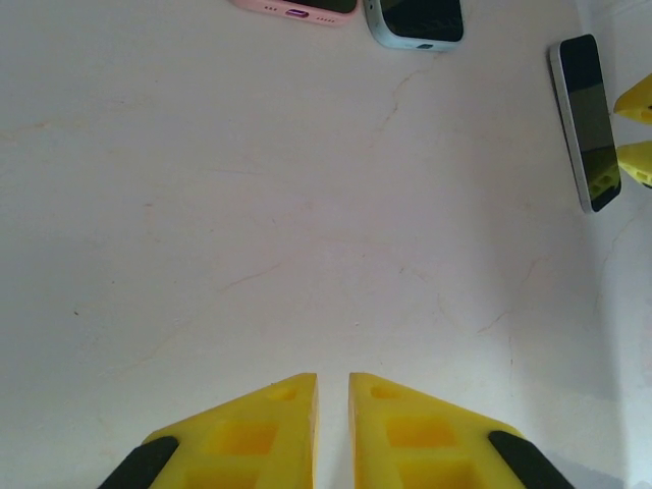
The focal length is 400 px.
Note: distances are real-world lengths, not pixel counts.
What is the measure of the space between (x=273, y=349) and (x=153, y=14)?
0.481 feet

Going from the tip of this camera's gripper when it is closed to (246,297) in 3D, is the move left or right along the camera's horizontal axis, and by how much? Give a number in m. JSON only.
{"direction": "left", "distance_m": 0.036}

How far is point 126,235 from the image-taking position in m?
0.15

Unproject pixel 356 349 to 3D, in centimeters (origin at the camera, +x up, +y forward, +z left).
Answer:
(-5.4, 20.4, -1.5)

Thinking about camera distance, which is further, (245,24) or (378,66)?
(378,66)

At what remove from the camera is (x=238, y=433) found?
7.1 cm

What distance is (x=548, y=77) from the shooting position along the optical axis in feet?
1.06

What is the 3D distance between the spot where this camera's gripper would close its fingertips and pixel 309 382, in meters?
0.01

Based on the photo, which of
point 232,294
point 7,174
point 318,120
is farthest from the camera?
point 318,120

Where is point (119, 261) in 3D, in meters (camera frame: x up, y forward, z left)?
(-0.006, 0.147, 0.076)

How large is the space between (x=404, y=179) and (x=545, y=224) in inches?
5.98

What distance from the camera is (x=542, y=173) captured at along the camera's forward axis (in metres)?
0.31

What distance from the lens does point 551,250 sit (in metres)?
0.31

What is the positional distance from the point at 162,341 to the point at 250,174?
78mm

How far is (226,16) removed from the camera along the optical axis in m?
0.17

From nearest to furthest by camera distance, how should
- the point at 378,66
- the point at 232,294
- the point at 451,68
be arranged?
the point at 232,294 → the point at 378,66 → the point at 451,68

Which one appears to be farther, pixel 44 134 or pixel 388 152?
pixel 388 152

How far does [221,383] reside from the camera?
16.5cm

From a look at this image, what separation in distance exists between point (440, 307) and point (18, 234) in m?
0.21

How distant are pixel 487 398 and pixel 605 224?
0.730 ft

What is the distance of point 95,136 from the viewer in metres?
0.14

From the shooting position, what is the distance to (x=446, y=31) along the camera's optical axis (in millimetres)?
239

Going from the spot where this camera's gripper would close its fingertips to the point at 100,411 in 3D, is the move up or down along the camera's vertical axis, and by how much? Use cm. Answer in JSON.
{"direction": "down", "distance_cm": 2.4}

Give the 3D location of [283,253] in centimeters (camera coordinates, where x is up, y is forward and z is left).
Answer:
(-0.4, 18.4, 2.0)

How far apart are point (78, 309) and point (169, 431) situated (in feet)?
0.31

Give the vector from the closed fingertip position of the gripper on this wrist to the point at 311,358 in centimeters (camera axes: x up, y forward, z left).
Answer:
(-1.9, 9.6, 0.9)

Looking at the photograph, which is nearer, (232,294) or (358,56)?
(232,294)
